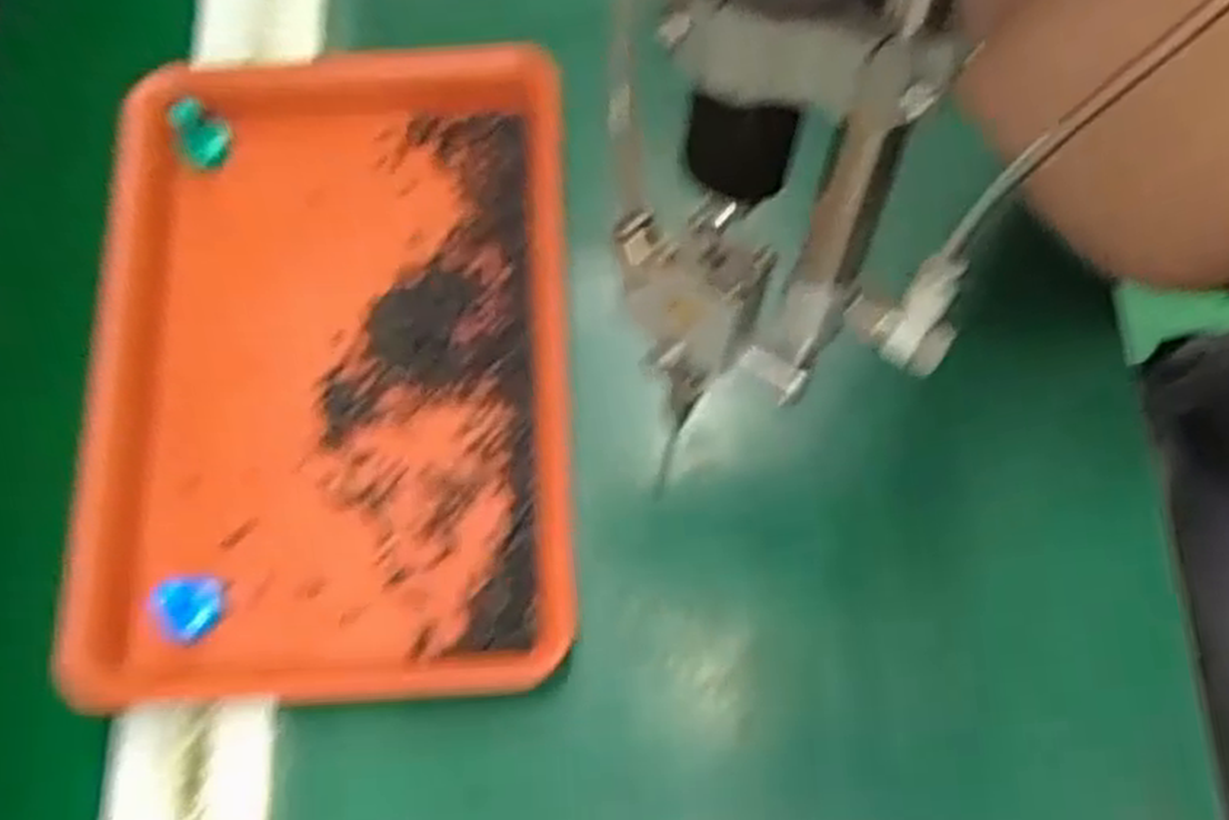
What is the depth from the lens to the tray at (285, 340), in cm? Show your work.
Edges: (321, 57), (321, 705)
Actual size across the line of sight ≈ 22.3 cm
Apparent size = 705 - 57 = 648 px
Focal length ≈ 1000 px
Distance from the camera = focal length · actual size / apparent size = 1000 · 22.3 / 648 = 34.4 cm
